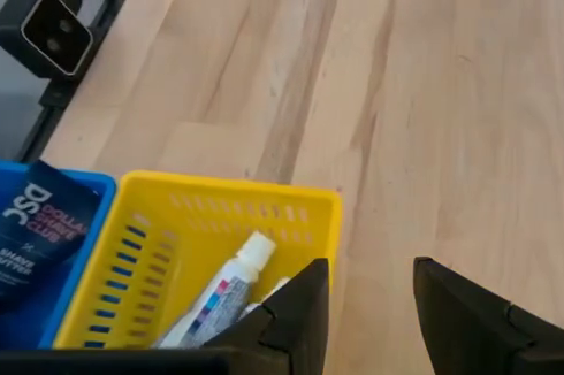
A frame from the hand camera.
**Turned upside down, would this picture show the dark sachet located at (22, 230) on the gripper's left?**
no

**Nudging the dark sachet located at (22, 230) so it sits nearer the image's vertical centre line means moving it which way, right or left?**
right

